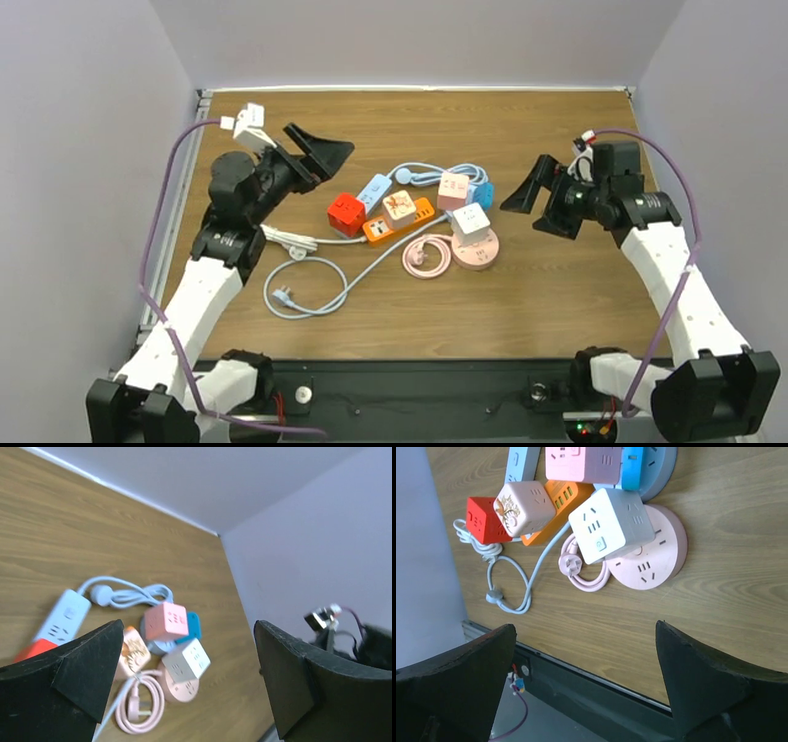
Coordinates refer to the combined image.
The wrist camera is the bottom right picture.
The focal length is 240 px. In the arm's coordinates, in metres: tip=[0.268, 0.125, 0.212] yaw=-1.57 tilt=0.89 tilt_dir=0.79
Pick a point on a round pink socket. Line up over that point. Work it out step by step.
Round pink socket: pixel (657, 557)
Spot straight below the gripper: (693, 577)
Gap right in the image ≈ -0.031 m
Gap up in the image ≈ 0.024 m
Image right, in the arm's axes = (cos(yaw), sin(yaw)) = (cos(-1.57), sin(-1.57)) = (0.001, -1.000)
Image up, in the arm's axes = (-sin(yaw), cos(yaw)) = (1.000, 0.001)
Move = gap right * image right + gap up * image up = -0.031 * (0.001, -1.000) + 0.024 * (1.000, 0.001) = (0.024, 0.031) m
New position = tip + move = (0.268, 0.125) + (0.024, 0.031) = (0.292, 0.156) m
Distance to move = sqrt(0.024^2 + 0.031^2) = 0.039 m
Lined up to begin with (within 0.02 m)? 0.039 >= 0.02, so no
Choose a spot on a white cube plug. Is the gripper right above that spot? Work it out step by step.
White cube plug: pixel (607, 527)
Spot straight below the gripper: (693, 577)
Gap right in the image ≈ -0.054 m
Gap up in the image ≈ 0.058 m
Image right, in the arm's axes = (cos(yaw), sin(yaw)) = (cos(-1.57), sin(-1.57)) = (0.001, -1.000)
Image up, in the arm's axes = (-sin(yaw), cos(yaw)) = (1.000, 0.001)
Move = gap right * image right + gap up * image up = -0.054 * (0.001, -1.000) + 0.058 * (1.000, 0.001) = (0.058, 0.054) m
New position = tip + move = (0.268, 0.125) + (0.058, 0.054) = (0.326, 0.179) m
Distance to move = sqrt(0.058^2 + 0.054^2) = 0.079 m
Lined up (within 0.02 m)? 0.079 >= 0.02, so no
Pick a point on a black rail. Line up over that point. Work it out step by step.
Black rail: pixel (598, 681)
Spot straight below the gripper: (693, 577)
Gap right in the image ≈ -0.152 m
Gap up in the image ≈ -0.214 m
Image right, in the arm's axes = (cos(yaw), sin(yaw)) = (cos(-1.57), sin(-1.57)) = (0.001, -1.000)
Image up, in the arm's axes = (-sin(yaw), cos(yaw)) = (1.000, 0.001)
Move = gap right * image right + gap up * image up = -0.152 * (0.001, -1.000) + (-0.214) * (1.000, 0.001) = (-0.214, 0.152) m
New position = tip + move = (0.268, 0.125) + (-0.214, 0.152) = (0.054, 0.277) m
Distance to move = sqrt((-0.214)^2 + 0.152^2) = 0.262 m
Lined up to begin with (within 0.02 m)? 0.262 >= 0.02, so no
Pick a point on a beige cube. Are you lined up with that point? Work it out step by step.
Beige cube: pixel (521, 507)
Spot straight below the gripper: (693, 577)
Gap right in the image ≈ -0.190 m
Gap up in the image ≈ 0.083 m
Image right, in the arm's axes = (cos(yaw), sin(yaw)) = (cos(-1.57), sin(-1.57)) = (0.001, -1.000)
Image up, in the arm's axes = (-sin(yaw), cos(yaw)) = (1.000, 0.001)
Move = gap right * image right + gap up * image up = -0.190 * (0.001, -1.000) + 0.083 * (1.000, 0.001) = (0.083, 0.190) m
New position = tip + move = (0.268, 0.125) + (0.083, 0.190) = (0.351, 0.315) m
Distance to move = sqrt(0.083^2 + 0.190^2) = 0.207 m
Lined up (within 0.02 m)? 0.207 >= 0.02, so no
